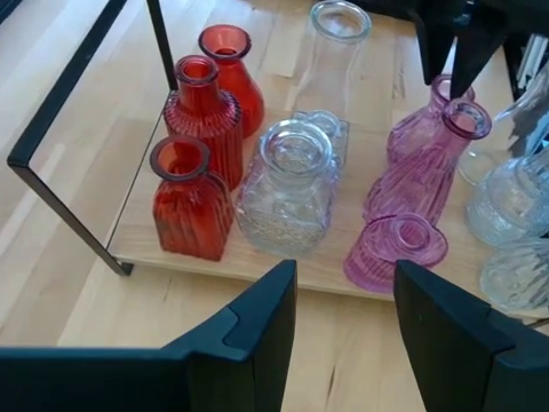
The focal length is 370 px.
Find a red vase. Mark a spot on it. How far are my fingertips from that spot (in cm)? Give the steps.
Where the fingertips would meet: pixel (344, 274), depth ≈ 11.0 cm
Red vase: pixel (223, 40), depth ≈ 30.7 cm
Forward = object depth − fingertip depth = 30.7 − 11.0 = 19.7 cm
Right of the fingertips ≈ -8.2 cm
Down from the fingertips ≈ -16.0 cm
Distance = √(forward² + right² + down²) = √(19.7² + (-8.2)² + (-16.0)²) = 26.7 cm
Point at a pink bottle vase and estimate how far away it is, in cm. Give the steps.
Position in the image: (412, 133)
Edge pixels: (389, 160), (448, 91)
Span in pixels = √((448 − 389)² + (160 − 91)²) = 91 px
True span ≈ 7.5 cm
Depth = focal length × true span / span in pixels = 370 × 7.5 / 91 = 30.5 cm
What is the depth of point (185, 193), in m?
0.256
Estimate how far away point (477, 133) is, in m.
0.249
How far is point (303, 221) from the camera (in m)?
0.252
